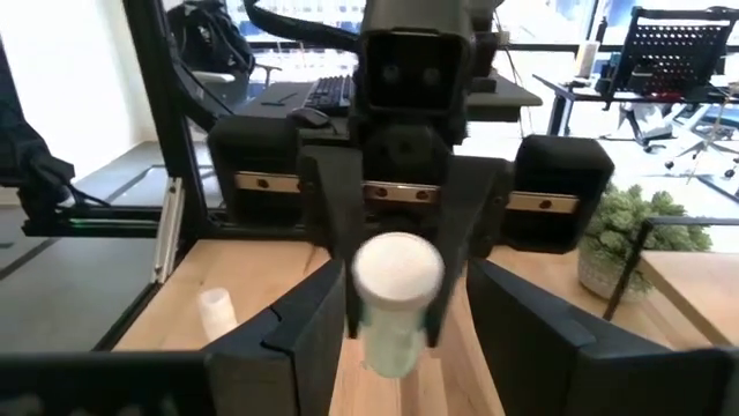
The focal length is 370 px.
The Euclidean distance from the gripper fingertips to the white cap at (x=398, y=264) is 0.4 inches.
